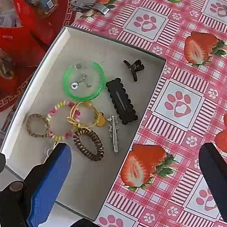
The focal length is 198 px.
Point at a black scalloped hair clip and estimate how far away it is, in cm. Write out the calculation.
Location: (121, 105)
Edge pixels: (112, 80), (130, 122)
Size in pixels = √((130 - 112)² + (122 - 80)²) = 46 px
Actual size ≈ 8.0 cm
Depth = focal length × actual size / size in pixels = 198 × 8.0 / 46 = 34.4 cm
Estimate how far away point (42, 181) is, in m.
0.08
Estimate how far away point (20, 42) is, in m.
0.45
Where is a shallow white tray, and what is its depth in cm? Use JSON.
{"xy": [33, 96], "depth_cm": 34.1}
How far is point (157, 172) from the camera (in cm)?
30.6
